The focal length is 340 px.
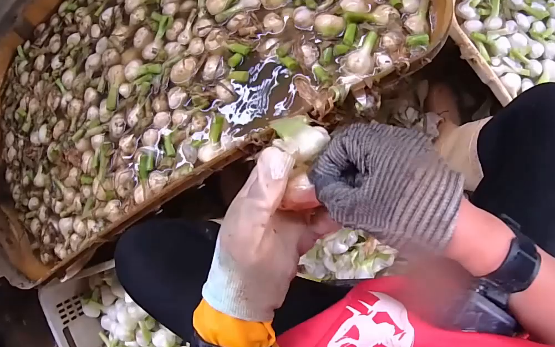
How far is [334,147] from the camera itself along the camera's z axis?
0.247 meters

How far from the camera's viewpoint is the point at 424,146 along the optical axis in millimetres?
216

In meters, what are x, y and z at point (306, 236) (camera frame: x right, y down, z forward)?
(0.025, 0.056, 0.300)

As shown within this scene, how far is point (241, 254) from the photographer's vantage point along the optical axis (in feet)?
0.779

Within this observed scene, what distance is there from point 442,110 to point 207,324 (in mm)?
681

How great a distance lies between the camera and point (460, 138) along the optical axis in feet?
1.902

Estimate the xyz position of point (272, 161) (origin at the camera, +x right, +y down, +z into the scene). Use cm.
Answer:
(-0.3, -0.8, 23.5)

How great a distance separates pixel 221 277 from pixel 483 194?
350mm

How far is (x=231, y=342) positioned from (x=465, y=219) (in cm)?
20.9

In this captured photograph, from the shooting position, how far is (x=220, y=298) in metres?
0.249

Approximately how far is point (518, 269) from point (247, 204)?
0.206 m

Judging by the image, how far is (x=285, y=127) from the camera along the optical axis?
0.899ft

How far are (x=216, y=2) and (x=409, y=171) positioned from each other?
0.565 metres

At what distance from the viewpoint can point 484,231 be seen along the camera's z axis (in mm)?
213

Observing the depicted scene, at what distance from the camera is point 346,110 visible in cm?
50.9

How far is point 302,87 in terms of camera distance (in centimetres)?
58.5

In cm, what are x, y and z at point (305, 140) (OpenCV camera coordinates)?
(2.1, -2.5, 25.7)
